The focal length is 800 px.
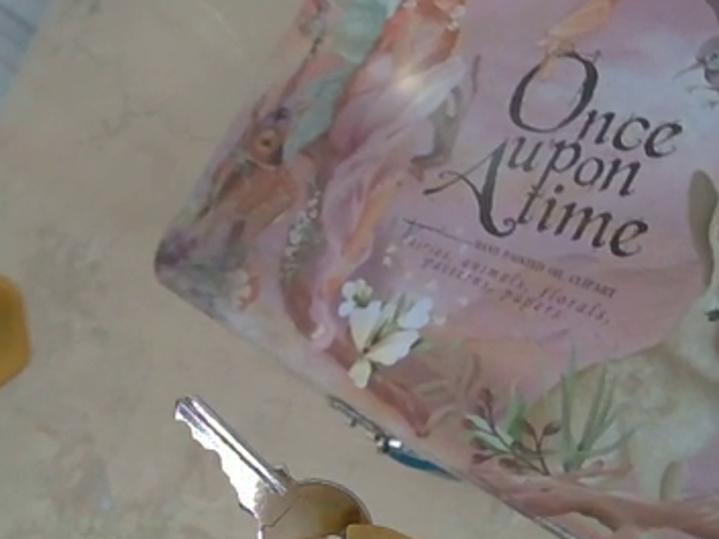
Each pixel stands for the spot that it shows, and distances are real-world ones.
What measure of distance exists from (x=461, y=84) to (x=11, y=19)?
2.118 ft

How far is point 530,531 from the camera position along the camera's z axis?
27.6 centimetres

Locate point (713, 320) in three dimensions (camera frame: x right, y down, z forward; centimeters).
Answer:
(8.1, 1.2, 18.4)

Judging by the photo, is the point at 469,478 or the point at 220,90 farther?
the point at 220,90

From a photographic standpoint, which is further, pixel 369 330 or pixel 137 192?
pixel 137 192

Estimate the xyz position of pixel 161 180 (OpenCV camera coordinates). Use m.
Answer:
(-0.123, -0.056, 0.497)

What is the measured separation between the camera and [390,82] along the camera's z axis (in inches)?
11.03

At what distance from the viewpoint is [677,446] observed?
0.581 feet

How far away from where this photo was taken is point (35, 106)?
2.140ft

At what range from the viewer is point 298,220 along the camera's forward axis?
0.281 meters

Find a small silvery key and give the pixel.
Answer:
(235, 456)

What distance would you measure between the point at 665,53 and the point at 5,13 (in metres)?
0.705

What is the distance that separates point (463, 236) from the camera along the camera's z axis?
9.32 inches

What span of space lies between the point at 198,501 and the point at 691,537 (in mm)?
254

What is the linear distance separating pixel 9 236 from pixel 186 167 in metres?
0.185

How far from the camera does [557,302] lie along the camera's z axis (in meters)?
0.210

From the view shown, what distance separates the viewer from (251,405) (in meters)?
0.376
